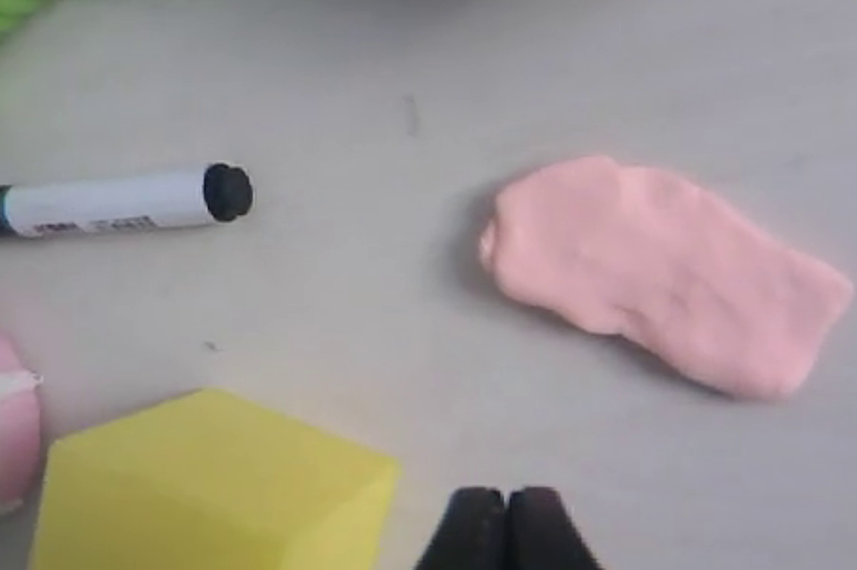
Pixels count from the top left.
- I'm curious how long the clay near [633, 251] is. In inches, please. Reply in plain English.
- Measured along its longest side, the clay near [633, 251] is about 3.1 in.
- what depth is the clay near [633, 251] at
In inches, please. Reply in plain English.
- The clay near [633, 251] is at a depth of 8.4 in.
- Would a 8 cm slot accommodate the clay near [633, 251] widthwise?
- Yes
